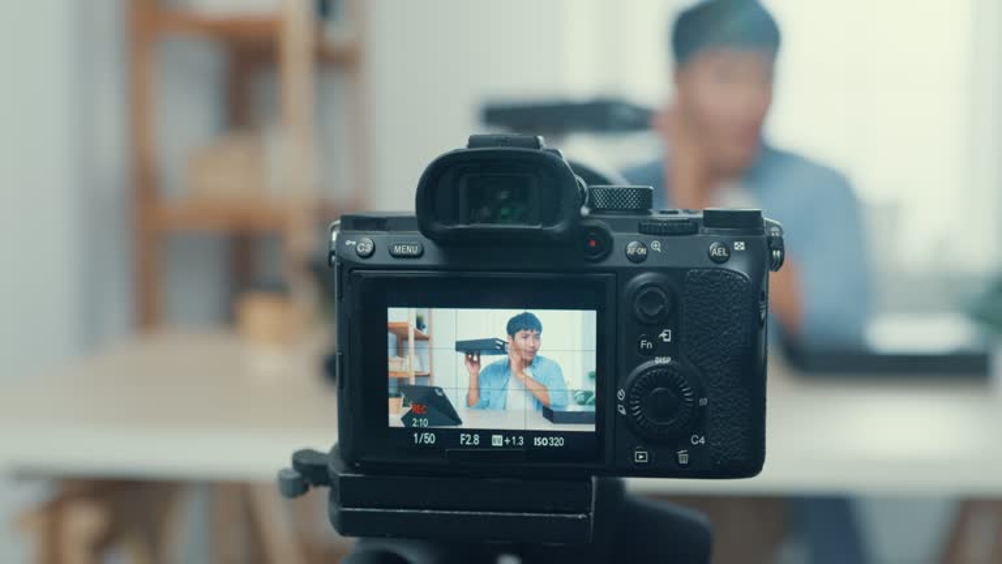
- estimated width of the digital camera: 127 mm
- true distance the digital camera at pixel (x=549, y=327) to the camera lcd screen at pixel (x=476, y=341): 22 mm
